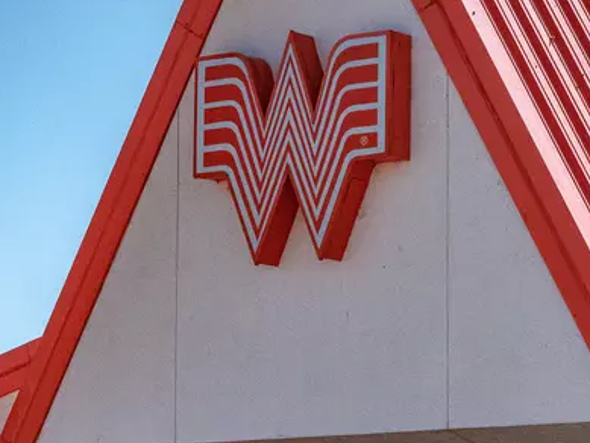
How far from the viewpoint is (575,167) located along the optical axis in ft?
40.4

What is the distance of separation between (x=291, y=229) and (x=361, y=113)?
1036 mm

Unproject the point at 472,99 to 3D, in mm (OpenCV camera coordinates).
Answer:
(1141, -788, 12554)

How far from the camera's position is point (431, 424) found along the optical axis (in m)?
12.6

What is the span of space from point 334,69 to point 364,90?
0.38 meters

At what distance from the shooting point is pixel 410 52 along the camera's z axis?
42.7 feet

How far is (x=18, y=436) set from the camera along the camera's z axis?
1476cm

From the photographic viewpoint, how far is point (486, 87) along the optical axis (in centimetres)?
1248

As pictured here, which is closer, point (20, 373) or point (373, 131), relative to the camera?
point (373, 131)

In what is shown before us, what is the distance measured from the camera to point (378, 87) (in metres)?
13.0

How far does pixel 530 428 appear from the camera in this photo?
40.3 ft

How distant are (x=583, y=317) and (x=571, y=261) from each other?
36cm

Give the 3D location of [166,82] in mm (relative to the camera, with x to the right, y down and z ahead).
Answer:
(-938, -1014, 14400)

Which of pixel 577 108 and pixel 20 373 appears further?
pixel 20 373

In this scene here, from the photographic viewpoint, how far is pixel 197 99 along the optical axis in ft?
46.4

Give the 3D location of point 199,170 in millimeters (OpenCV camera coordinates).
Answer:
(-676, -362, 13995)

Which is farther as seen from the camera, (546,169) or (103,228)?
(103,228)

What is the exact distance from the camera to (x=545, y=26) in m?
13.1

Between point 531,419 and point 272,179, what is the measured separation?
2.56 meters

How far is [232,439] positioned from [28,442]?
183cm

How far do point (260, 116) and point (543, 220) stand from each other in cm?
255
